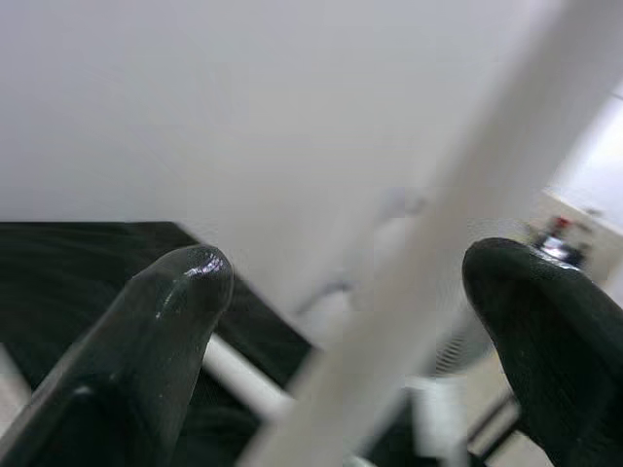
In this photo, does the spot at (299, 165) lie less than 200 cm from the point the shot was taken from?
yes
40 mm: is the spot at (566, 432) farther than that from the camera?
yes
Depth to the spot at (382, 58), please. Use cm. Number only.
81.0
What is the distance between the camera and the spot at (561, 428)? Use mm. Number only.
66
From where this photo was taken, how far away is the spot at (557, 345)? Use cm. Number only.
6.6
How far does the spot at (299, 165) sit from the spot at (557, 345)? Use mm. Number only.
770
